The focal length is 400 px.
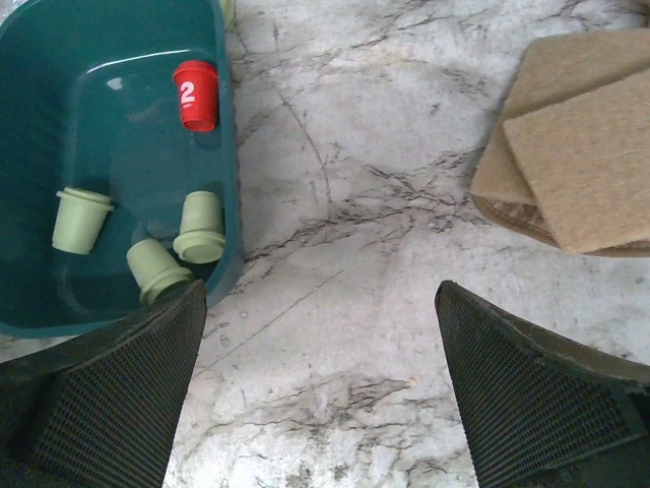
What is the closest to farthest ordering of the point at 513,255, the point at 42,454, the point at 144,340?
the point at 42,454 → the point at 144,340 → the point at 513,255

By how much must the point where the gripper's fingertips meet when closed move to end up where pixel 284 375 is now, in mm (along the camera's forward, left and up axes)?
(117, 23, -68)

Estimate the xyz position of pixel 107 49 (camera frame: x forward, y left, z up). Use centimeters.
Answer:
(32.3, 18.0, 16.1)

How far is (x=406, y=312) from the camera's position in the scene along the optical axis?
27.0 centimetres

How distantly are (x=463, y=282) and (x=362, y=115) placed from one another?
0.147 meters

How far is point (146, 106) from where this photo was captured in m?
0.324

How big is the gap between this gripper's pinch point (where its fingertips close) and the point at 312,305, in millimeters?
129

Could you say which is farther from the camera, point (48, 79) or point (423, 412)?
point (48, 79)

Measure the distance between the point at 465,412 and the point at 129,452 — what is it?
92 mm

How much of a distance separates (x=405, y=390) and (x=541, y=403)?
191 millimetres

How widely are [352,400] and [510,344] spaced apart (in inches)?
7.36

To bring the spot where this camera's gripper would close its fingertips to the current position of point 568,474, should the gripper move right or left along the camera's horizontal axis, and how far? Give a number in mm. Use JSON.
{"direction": "right", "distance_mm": 50}

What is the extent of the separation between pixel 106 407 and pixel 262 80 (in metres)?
0.296

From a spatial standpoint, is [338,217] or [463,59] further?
[463,59]

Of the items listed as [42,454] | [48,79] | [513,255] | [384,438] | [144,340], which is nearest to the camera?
[42,454]

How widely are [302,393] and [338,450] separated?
0.042 metres

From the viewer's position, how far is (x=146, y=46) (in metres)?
0.326

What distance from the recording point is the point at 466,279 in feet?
0.893

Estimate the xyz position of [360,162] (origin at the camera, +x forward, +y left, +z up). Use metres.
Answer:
(0.300, -0.025, 0.063)

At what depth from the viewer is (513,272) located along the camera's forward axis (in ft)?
0.888

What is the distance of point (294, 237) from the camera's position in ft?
0.949

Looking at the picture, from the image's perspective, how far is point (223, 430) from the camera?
0.260m

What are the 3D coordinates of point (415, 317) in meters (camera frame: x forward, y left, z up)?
(0.268, -0.060, -0.048)

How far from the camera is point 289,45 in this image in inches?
13.06

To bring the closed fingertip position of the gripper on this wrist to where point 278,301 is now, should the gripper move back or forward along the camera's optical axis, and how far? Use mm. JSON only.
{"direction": "forward", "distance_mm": 130}

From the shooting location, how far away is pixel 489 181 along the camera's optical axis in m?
0.263
